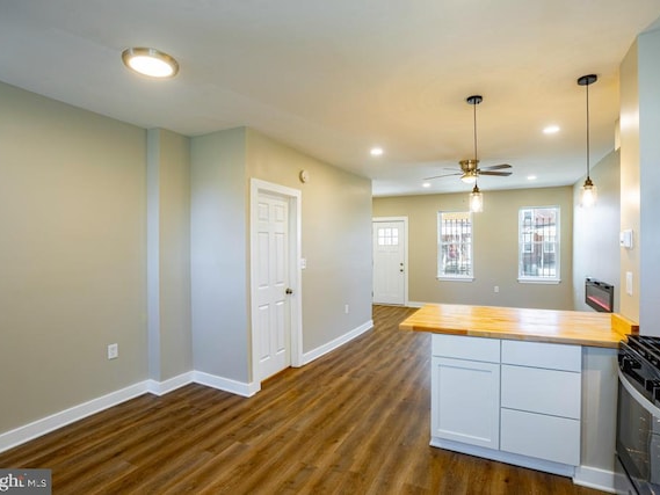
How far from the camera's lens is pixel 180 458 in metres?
2.39

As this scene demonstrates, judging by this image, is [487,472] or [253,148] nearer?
[487,472]

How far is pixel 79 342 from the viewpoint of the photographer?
294 centimetres

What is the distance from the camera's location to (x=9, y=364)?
2533 millimetres

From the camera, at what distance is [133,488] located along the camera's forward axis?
2102mm

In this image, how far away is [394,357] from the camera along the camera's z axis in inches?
173

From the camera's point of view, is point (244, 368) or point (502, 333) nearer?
point (502, 333)

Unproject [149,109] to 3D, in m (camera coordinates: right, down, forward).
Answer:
(-1.52, -1.17, 2.94)

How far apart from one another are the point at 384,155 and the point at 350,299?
221 centimetres

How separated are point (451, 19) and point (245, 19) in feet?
3.45

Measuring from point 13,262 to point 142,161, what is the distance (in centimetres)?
136

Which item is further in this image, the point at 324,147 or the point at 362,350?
the point at 362,350

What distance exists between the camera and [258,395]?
3.34 m

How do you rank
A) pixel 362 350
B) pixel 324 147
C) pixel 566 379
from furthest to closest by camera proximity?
pixel 362 350 > pixel 324 147 > pixel 566 379

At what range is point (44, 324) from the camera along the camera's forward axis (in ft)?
8.96

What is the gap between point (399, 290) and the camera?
7.97 meters

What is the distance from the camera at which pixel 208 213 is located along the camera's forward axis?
356cm

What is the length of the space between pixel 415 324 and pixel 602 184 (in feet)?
13.5

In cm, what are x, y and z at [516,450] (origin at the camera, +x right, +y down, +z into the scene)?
(119, 129, 213)

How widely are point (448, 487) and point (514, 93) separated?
2.77m

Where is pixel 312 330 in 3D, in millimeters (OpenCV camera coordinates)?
(-213, 1063, 4347)

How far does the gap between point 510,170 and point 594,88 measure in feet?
9.69

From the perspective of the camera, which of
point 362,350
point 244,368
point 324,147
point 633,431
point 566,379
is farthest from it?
point 362,350
